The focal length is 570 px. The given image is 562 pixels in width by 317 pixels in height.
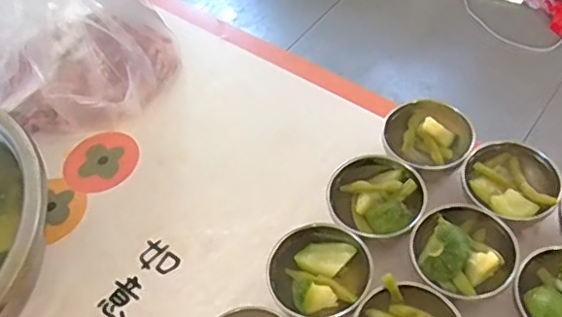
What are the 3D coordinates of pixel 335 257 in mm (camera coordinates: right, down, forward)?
(58, 104, 601)

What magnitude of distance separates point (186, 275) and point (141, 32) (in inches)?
13.05

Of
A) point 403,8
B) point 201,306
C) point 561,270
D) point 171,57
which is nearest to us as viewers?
point 561,270

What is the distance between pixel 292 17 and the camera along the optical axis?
185.5 centimetres

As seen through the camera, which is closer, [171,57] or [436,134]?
[436,134]

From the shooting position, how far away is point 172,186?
0.72 metres

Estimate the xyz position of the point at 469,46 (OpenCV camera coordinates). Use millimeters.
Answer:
(588, -351, 1760)

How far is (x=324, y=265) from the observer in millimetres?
599

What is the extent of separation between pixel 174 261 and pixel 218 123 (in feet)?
0.66

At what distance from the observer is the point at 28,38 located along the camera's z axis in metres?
0.70

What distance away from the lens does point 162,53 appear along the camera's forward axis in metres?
0.81

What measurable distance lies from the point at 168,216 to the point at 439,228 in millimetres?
319

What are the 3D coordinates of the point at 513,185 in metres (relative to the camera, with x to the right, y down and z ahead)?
(0.266, 0.030, 0.636)

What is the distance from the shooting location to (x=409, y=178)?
649 millimetres

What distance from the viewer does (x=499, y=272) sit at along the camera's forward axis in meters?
0.59

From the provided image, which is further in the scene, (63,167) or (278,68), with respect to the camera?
(278,68)

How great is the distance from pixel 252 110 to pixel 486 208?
341 millimetres

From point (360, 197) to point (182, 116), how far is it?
278mm

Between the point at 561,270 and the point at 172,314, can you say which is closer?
the point at 561,270

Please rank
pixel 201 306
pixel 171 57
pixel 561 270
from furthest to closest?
pixel 171 57 > pixel 201 306 > pixel 561 270

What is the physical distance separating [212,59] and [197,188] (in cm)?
22.6

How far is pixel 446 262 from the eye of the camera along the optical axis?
1.893 ft

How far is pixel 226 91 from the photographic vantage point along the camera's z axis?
0.81 meters
